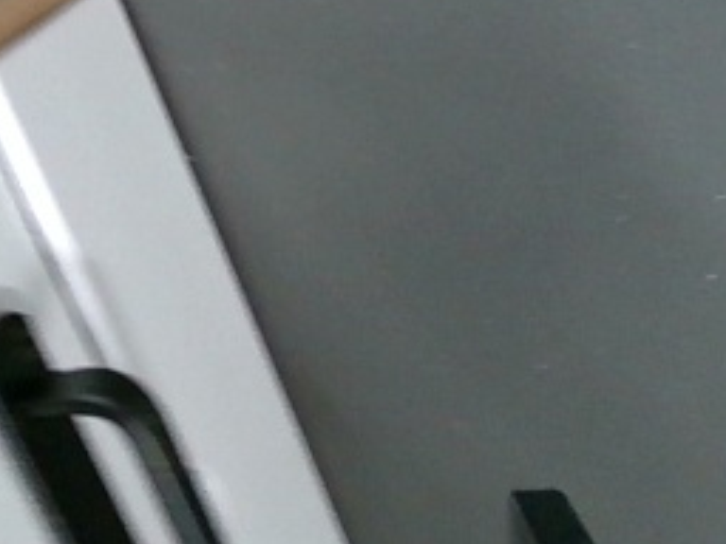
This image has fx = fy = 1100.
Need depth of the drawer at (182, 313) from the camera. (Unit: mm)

About 377 millimeters.

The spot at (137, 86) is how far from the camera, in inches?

It's roughly 15.0 inches from the lens.

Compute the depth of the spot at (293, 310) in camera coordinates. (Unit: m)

Roughly 0.449 meters.

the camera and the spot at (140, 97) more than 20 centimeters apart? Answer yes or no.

yes

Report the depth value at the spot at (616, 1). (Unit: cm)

Looks like 37.6 centimeters.

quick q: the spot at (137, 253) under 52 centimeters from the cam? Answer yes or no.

yes

